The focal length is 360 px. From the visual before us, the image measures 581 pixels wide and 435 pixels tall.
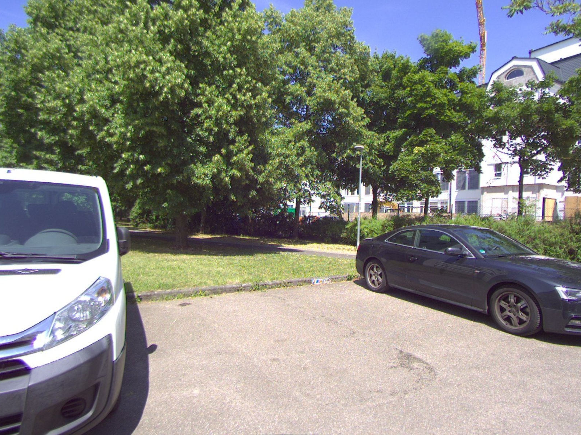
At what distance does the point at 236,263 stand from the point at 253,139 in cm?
535

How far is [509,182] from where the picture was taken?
42975mm

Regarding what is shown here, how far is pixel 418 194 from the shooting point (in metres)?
15.8

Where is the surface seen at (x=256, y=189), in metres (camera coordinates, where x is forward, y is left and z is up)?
(13.30, 1.28, 1.00)

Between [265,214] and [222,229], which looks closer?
[265,214]

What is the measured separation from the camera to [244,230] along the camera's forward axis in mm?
24902

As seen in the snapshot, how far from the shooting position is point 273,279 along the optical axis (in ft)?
24.4

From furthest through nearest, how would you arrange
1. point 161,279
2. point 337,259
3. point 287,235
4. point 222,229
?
point 222,229 > point 287,235 > point 337,259 > point 161,279

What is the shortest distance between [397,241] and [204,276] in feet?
12.9

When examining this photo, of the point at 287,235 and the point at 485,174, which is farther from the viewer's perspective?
the point at 485,174

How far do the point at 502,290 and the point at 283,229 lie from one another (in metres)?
17.7

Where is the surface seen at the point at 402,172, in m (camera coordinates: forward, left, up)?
(15.89, -4.93, 1.92)

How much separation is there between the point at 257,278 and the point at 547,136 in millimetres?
13265

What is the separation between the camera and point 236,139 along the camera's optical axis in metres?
11.2

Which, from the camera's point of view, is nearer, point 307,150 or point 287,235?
point 307,150

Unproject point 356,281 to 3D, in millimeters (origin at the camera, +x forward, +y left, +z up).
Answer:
(7942, -1463, -1364)

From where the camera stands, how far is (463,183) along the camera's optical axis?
170 ft

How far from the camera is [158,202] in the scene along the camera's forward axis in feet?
38.9

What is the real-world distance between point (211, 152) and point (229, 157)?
2.30ft

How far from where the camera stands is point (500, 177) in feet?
143

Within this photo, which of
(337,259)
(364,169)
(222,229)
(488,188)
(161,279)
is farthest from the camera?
(488,188)

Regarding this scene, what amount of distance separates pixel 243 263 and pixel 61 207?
623cm

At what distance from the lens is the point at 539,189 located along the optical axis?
40.6 metres
